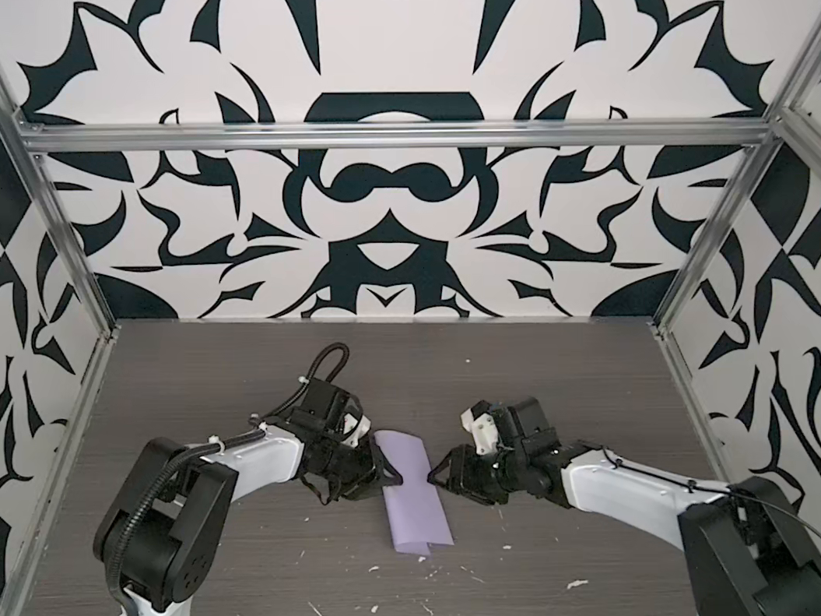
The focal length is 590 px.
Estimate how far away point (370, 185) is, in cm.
106.2
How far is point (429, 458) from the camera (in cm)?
100.2
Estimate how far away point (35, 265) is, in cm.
104.1
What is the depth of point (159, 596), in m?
0.517
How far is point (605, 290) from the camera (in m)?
1.238
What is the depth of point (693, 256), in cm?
115.1
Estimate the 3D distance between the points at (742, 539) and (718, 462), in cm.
63.3
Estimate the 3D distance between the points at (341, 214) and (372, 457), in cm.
48.9
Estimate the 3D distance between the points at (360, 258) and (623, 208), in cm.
50.0
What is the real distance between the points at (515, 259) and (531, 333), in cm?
17.4
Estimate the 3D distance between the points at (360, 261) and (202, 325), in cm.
37.4
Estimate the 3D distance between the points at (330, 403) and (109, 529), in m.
0.362
